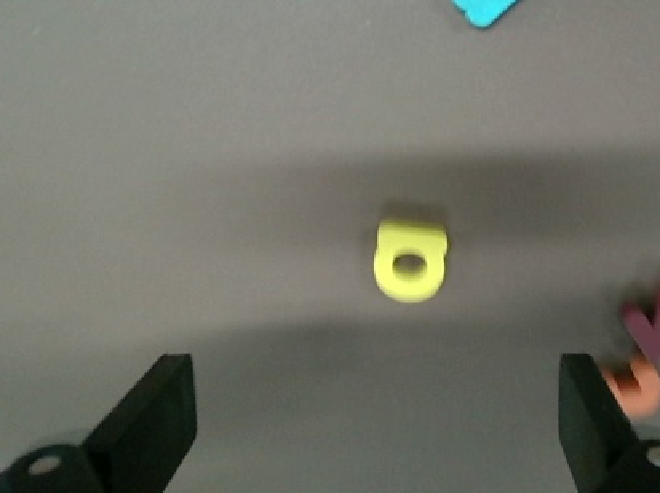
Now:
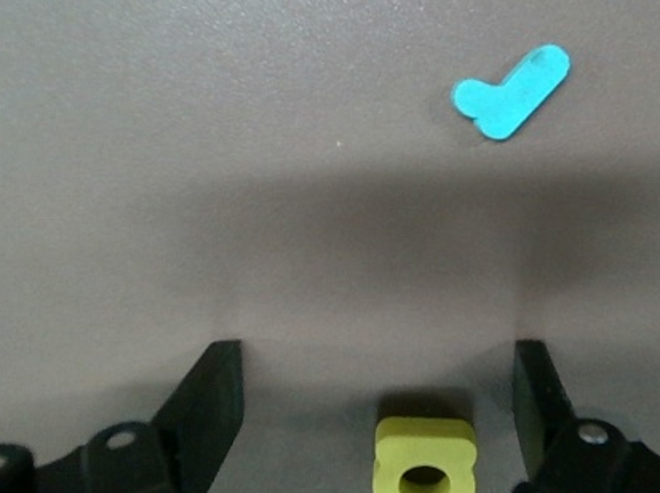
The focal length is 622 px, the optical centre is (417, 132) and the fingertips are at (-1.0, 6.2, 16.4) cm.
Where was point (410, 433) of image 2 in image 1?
[402, 227]
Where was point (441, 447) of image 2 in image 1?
[423, 240]
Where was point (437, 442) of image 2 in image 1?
[420, 236]
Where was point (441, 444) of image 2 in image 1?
[423, 238]
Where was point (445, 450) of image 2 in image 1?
[425, 242]
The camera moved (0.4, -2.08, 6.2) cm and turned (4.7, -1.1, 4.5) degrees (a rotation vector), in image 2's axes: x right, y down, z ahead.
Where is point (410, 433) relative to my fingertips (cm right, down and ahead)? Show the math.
Match in image 1: (402, 227)
Lens distortion: small
Corrected for the turn = (402, 227) rotated by (-4.7, 1.1, -4.5) degrees = (423, 280)
Disparity in y = 280 - 433 = -153 px
Pixels from centre = 280 - 132 = 148 px
Depth = (focal length · move down - pixels from centre · move ahead) / disparity = (622 · (-2.08) - 148 · 6.2) / (-153) = (-1293.76 - 917.6) / (-153) = -2211.36 / (-153) = 14.5 cm
Right of the camera = (x - centre x) · depth / focal length = (410 - 417) · 14.5 / 622 = -0.2 cm
Down from the camera = (y - centre y) · depth / focal length = (433 - 132) · 14.5 / 622 = 7.0 cm
Offset = (right, down, depth) - fingertips = (-0.2, 7.0, 14.5) - (-1.0, 6.2, 16.4) = (0.8, 0.8, -1.9) cm
Between the fingers? yes
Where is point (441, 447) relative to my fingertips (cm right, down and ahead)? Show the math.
Match in image 1: (423, 240)
Lens distortion: small
Corrected for the turn = (423, 240) rotated by (-4.7, 1.1, -4.5) degrees = (446, 292)
Disparity in y = 292 - 447 = -155 px
Pixels from centre = 292 - 132 = 160 px
Depth = (focal length · move down - pixels from centre · move ahead) / disparity = (622 · (-2.08) - 160 · 6.2) / (-155) = (-1293.76 - 992) / (-155) = -2285.76 / (-155) = 14.7 cm
Right of the camera = (x - centre x) · depth / focal length = (441 - 417) · 14.7 / 622 = 0.6 cm
Down from the camera = (y - centre y) · depth / focal length = (447 - 132) · 14.7 / 622 = 7.4 cm
Offset = (right, down, depth) - fingertips = (0.6, 7.4, 14.7) - (-1.0, 6.2, 16.4) = (1.6, 1.2, -1.7) cm
Between the fingers? maybe
